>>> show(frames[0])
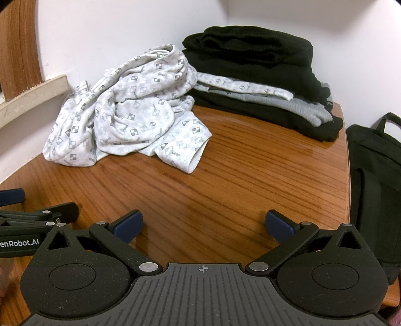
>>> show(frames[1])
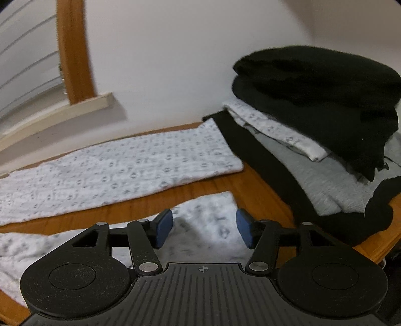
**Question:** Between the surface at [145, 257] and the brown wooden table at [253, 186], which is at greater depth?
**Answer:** brown wooden table at [253, 186]

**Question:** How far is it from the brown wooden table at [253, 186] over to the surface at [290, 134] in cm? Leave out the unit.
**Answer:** 8.9

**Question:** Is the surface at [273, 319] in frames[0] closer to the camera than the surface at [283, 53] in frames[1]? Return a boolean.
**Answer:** True

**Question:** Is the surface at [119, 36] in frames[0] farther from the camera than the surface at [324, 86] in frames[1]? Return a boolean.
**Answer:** True

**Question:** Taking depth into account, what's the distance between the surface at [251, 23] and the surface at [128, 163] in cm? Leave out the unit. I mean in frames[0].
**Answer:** 58.1

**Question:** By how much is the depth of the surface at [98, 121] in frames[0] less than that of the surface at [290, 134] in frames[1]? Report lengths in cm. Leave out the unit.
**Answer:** 4.3

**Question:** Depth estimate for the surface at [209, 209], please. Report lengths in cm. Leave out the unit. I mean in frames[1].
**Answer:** 17.8

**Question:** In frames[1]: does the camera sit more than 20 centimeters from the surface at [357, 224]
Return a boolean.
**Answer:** False

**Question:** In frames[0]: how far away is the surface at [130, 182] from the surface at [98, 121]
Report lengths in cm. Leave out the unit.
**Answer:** 8.1

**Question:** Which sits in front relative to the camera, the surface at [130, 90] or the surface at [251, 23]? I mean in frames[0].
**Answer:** surface at [130, 90]

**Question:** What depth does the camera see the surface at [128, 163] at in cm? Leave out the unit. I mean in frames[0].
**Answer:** 21.1

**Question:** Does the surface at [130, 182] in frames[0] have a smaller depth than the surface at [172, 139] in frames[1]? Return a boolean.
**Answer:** True

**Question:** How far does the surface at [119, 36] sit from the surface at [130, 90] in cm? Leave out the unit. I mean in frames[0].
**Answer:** 19.6

